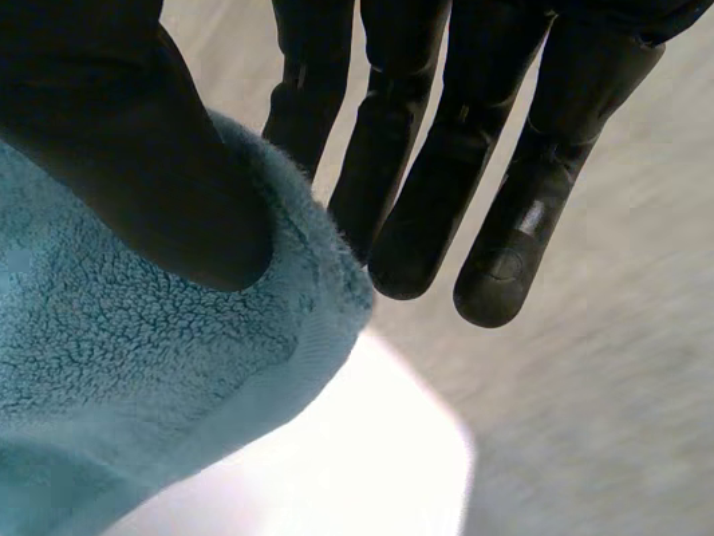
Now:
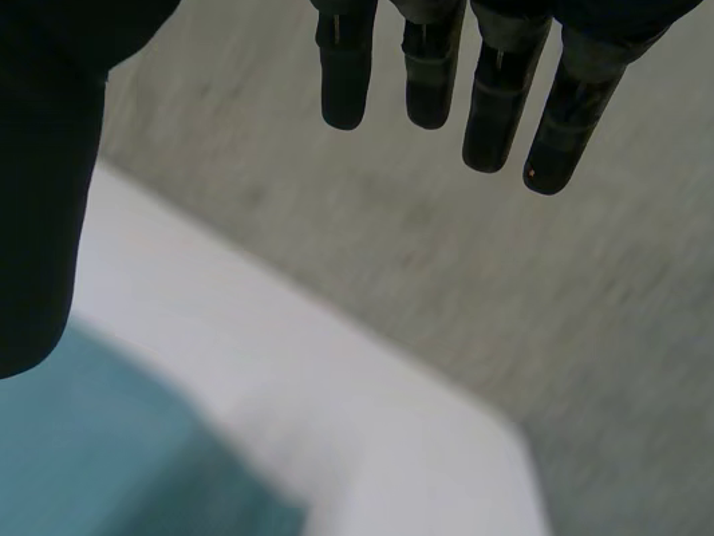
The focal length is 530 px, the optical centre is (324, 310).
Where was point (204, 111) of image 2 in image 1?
[260, 92]
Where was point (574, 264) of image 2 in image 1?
[558, 309]
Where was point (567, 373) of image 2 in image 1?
[530, 403]
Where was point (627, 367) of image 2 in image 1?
[585, 412]
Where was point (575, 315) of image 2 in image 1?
[549, 354]
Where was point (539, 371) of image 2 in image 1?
[505, 395]
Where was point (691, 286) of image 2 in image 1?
[661, 355]
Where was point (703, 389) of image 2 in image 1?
[649, 448]
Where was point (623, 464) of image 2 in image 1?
[561, 494]
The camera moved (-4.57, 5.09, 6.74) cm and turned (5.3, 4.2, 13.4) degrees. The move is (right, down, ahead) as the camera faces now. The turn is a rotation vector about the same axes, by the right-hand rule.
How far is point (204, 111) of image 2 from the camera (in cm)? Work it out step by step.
Match in image 1: (260, 92)
Lens distortion: small
Corrected for the turn = (260, 92) rotated by (-5.3, -4.2, -13.4) degrees = (181, 169)
Disparity in y = 169 - 111 = 58 px
Pixels from centre = 169 - 310 = -141 px
Depth = (focal length * move down - pixels from centre * move ahead) / disparity = (530 * 5.09 - (-141) * 6.74) / 58 = (2697.7 - (-950.34)) / 58 = 3648.04 / 58 = 62.9 cm
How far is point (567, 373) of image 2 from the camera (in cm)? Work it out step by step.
Match in image 1: (530, 403)
Lens distortion: small
Corrected for the turn = (530, 403) rotated by (-5.3, -4.2, -13.4) degrees = (511, 405)
Disparity in x = 511 - 567 = -56 px
Pixels from centre = 511 - 324 = 187 px
Depth = (focal length * move right - pixels from centre * move ahead) / disparity = (530 * (-4.57) - 187 * 6.74) / (-56) = (-2422.1 - 1260.38) / (-56) = -3682.48 / (-56) = 65.8 cm
